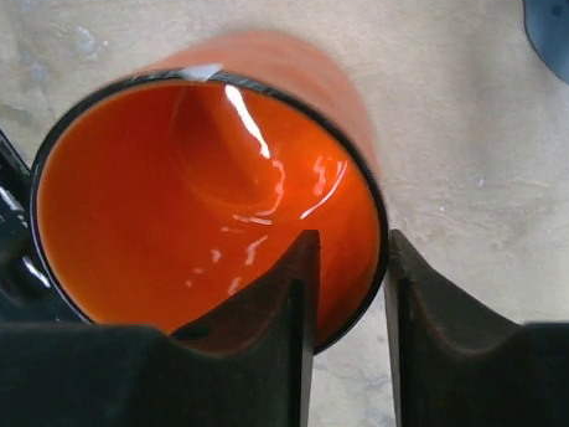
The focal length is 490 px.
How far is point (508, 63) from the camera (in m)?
0.18
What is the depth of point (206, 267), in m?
0.16
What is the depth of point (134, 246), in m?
0.15
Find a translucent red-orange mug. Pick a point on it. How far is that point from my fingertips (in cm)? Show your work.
Where the fingertips would meet: pixel (351, 238), depth ≈ 15.0 cm
Translucent red-orange mug: pixel (180, 179), depth ≈ 17.7 cm
Ahead = object depth − fingertip depth = 17.7 − 15.0 = 2.7 cm
Right of the fingertips ≈ -6.2 cm
Down from the fingertips ≈ -1.8 cm
Straight-line distance = √(ahead² + right² + down²) = √(2.7² + (-6.2)² + (-1.8)²) = 7.0 cm
